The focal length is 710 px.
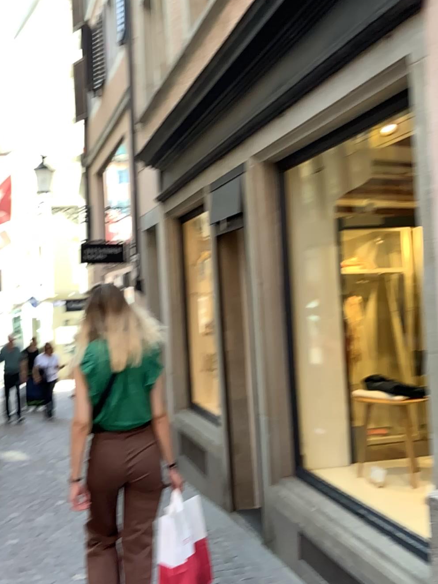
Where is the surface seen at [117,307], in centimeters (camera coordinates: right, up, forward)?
(-45, -7, 316)

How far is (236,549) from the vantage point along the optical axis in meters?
4.54

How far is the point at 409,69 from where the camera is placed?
9.08ft

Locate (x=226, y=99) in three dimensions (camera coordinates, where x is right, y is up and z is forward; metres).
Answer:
(0.05, 1.32, 4.80)

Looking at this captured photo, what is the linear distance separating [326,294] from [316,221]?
476 mm

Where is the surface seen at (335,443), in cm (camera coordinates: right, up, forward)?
(74, -96, 463)

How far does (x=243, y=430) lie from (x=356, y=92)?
2.57 m

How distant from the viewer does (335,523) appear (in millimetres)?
3717

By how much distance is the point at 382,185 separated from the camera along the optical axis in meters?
4.81

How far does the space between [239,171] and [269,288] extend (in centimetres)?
82

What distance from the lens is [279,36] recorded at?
3.88m

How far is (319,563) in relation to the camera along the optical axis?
154 inches

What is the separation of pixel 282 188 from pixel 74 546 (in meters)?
2.76

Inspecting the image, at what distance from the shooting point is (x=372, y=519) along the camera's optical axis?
3.60 meters

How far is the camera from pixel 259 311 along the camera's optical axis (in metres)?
4.58

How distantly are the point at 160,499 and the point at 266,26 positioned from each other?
8.54 ft

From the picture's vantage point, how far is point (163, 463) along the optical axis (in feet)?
10.4
